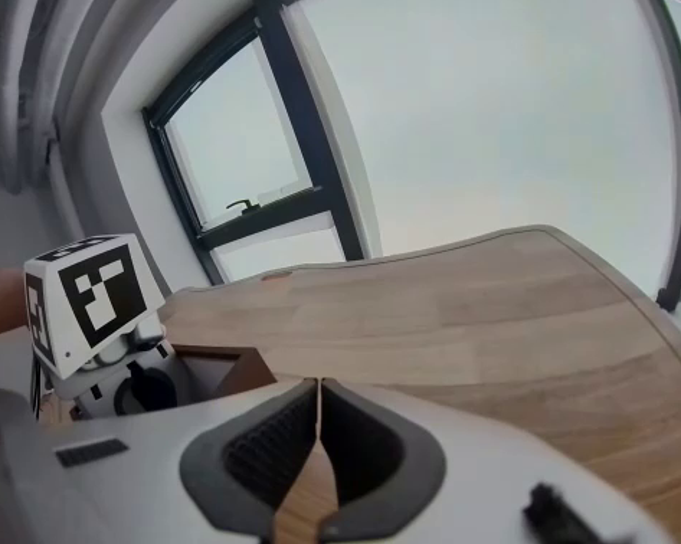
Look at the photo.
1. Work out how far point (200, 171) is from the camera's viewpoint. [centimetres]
around 98.6 centimetres
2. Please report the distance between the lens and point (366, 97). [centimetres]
around 66.9 centimetres
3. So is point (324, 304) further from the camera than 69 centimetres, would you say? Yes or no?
no
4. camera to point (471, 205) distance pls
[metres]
around 0.745 metres
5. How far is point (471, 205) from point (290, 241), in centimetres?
around 78.9 centimetres
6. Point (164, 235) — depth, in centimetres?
around 95.3 centimetres
